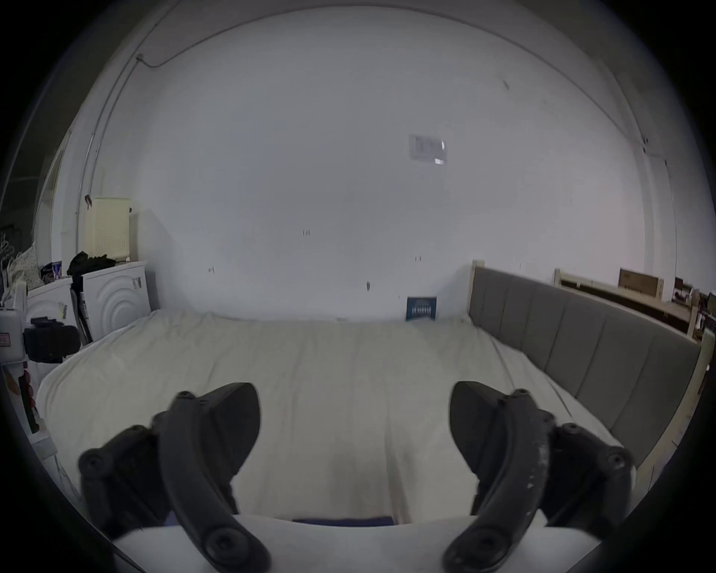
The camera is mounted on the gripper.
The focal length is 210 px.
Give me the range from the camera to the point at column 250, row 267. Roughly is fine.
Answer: Around 114 cm.
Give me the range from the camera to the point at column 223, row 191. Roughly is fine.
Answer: Around 104 cm.
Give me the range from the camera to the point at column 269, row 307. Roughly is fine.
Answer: Around 118 cm.
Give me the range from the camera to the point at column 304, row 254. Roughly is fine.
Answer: Around 113 cm.
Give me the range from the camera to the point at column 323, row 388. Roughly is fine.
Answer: Around 56 cm.
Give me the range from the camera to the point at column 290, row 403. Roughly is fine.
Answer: Around 48 cm.
